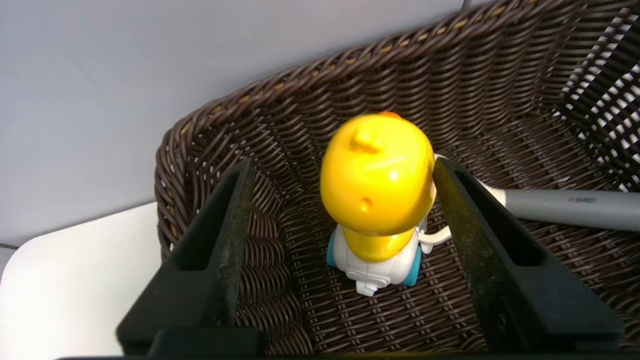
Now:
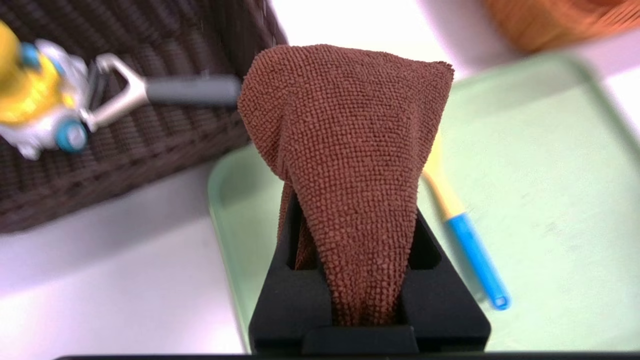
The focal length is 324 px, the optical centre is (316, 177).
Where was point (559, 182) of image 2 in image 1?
out of view
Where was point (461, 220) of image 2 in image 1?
out of view
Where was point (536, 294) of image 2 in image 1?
out of view
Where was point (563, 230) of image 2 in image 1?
out of view
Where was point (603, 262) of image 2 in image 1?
out of view
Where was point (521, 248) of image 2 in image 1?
out of view
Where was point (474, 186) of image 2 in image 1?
out of view
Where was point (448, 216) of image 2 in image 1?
out of view
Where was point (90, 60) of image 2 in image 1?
hidden
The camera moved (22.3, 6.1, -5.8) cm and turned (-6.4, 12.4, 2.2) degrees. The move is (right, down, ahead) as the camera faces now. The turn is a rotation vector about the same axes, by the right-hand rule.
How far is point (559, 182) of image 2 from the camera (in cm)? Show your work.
Same point in image 1: out of view, so can't triangulate
Depth by eye ≈ 29.5 cm
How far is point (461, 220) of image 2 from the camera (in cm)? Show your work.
Same point in image 1: out of view, so can't triangulate
Depth by eye ≈ 26.9 cm
